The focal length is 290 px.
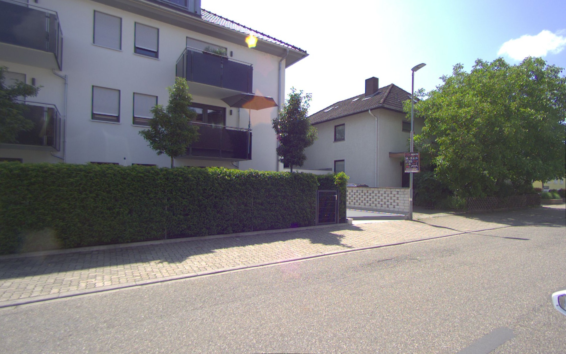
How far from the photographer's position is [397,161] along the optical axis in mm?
21170

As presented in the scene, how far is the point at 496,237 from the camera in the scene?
27.2 feet

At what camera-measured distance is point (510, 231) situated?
9.70 metres

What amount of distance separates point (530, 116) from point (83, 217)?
2111cm

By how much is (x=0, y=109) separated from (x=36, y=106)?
247cm

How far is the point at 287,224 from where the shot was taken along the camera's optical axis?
32.8 feet

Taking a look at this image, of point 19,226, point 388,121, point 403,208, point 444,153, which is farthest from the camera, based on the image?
point 388,121

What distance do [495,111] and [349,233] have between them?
13927 millimetres

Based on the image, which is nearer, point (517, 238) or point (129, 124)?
point (517, 238)

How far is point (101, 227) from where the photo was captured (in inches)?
267

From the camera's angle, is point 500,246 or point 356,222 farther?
point 356,222

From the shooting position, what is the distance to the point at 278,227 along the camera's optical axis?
374 inches

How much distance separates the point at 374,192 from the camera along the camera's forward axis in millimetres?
14724

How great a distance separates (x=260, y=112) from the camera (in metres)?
14.9

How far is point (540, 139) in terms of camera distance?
17.5 metres

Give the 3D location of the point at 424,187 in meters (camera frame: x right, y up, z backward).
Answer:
(9.12, -0.52, -18.94)

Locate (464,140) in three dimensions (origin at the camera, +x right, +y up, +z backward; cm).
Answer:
(927, 193, -1501)

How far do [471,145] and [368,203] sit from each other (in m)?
5.97

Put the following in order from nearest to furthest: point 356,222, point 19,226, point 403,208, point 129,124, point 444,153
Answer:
point 19,226, point 356,222, point 129,124, point 403,208, point 444,153

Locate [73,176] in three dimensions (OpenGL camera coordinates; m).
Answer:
(-4.70, 0.06, -6.45)

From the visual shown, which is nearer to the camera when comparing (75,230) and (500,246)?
(75,230)

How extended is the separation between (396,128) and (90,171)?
64.0 feet

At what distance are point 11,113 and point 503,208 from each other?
22815mm
